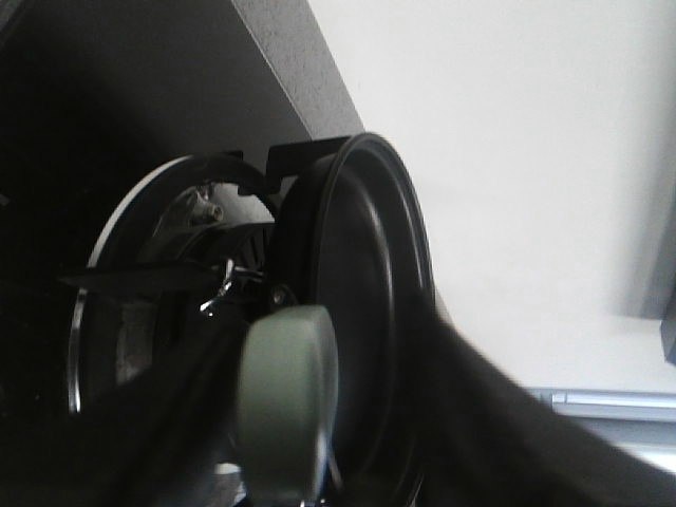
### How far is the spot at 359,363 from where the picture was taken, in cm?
26.9 cm

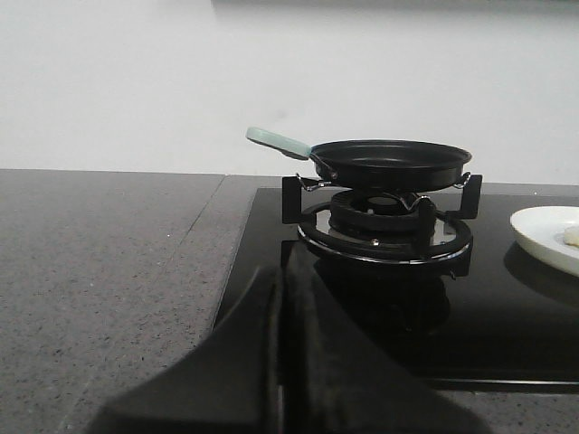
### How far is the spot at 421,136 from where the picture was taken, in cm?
72.8 cm

